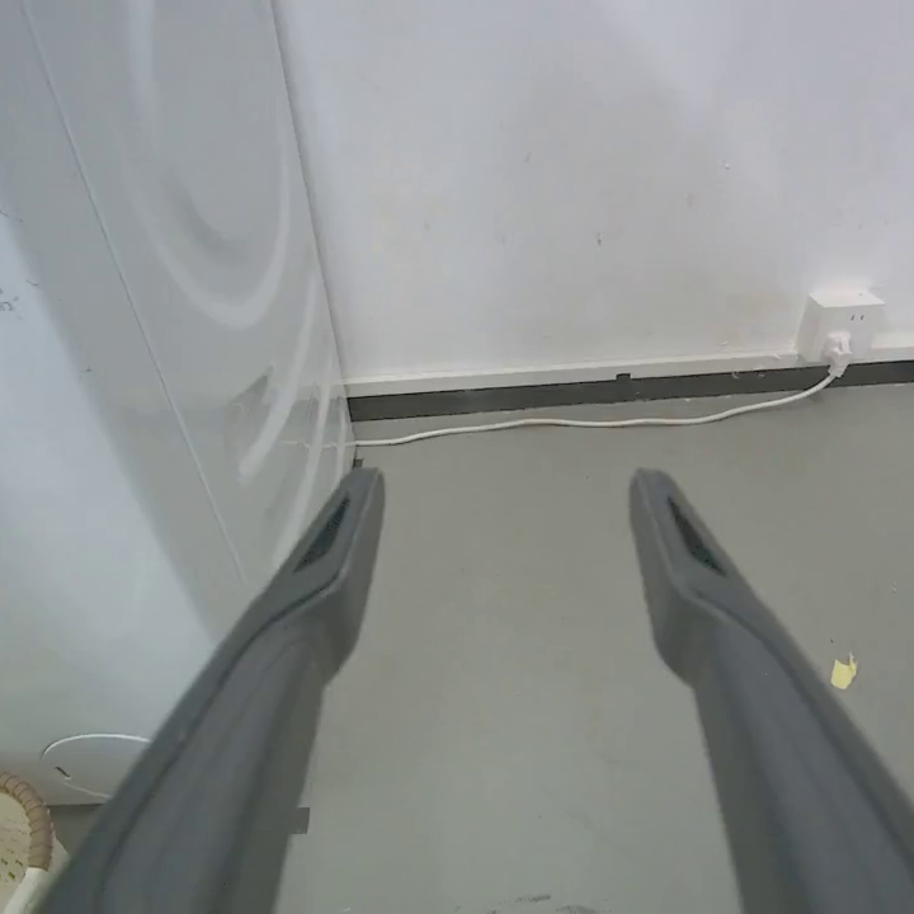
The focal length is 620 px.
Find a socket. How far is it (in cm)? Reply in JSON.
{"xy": [844, 309], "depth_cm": 85.9}
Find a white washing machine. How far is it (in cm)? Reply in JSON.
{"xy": [15, 429], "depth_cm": 27.4}
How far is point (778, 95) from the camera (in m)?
0.719
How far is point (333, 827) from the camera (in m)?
0.523
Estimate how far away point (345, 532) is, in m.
0.099
